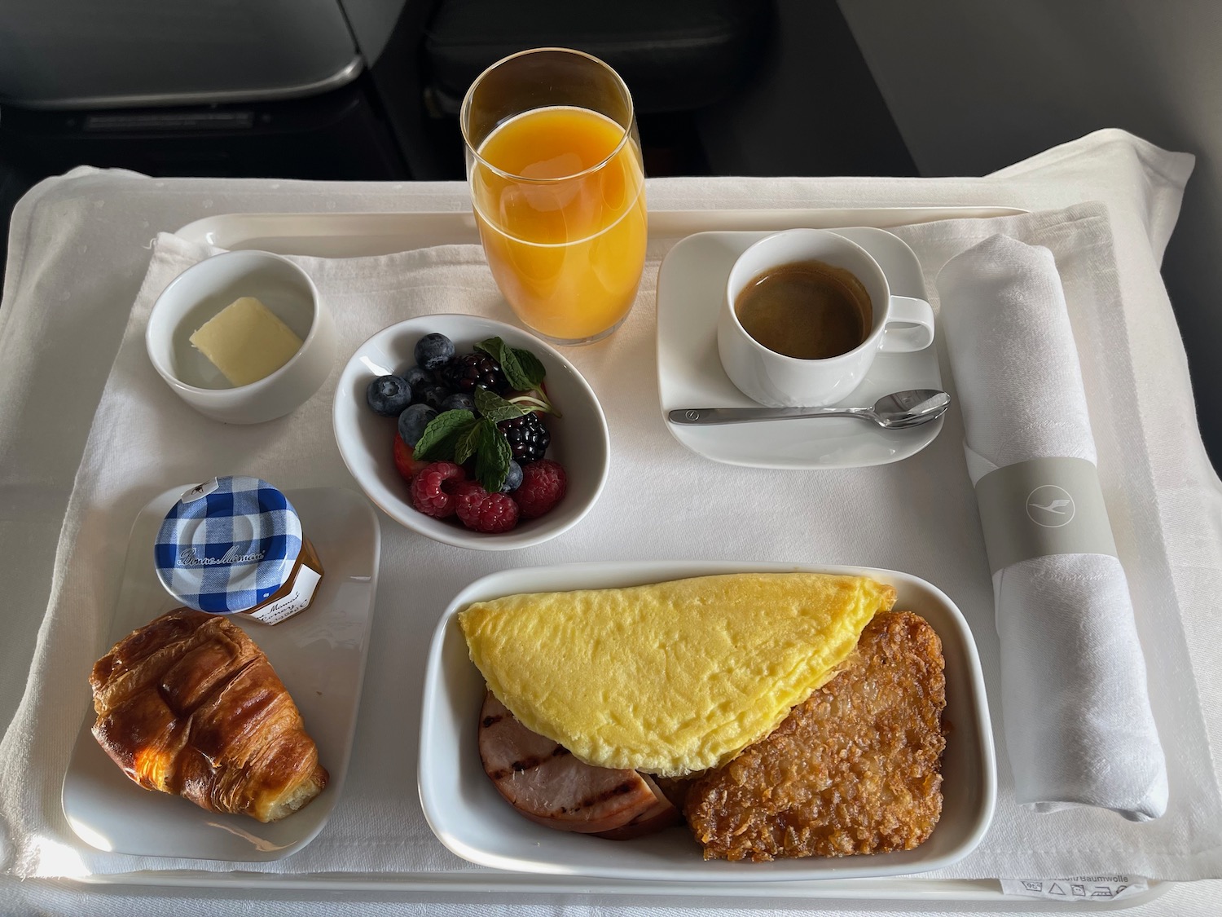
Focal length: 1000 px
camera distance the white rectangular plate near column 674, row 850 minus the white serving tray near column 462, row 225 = -0.124 m
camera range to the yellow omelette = 0.317 m
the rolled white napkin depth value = 0.324 m
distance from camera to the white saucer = 0.376 m
